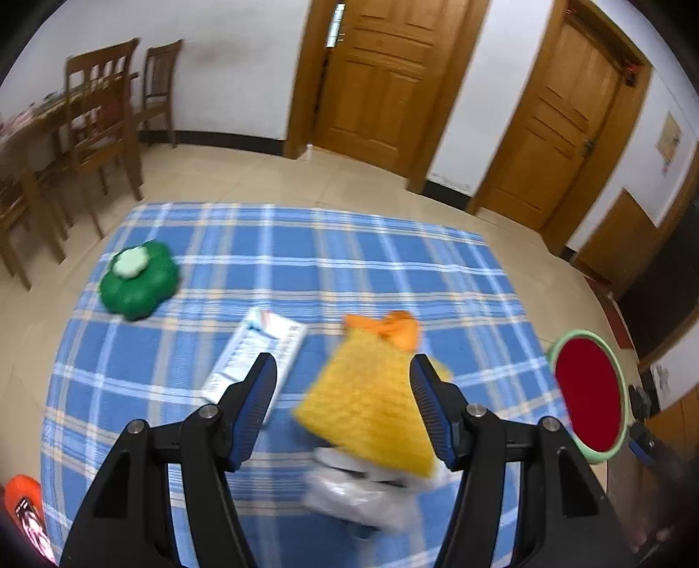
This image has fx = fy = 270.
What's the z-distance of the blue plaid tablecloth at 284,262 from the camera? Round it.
0.29 meters
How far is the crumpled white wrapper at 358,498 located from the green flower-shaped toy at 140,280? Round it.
0.25 meters
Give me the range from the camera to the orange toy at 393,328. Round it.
0.22 meters
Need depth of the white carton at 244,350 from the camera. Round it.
0.19 meters
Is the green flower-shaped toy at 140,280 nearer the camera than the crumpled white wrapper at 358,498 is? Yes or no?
No
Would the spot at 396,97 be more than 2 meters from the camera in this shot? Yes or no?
No
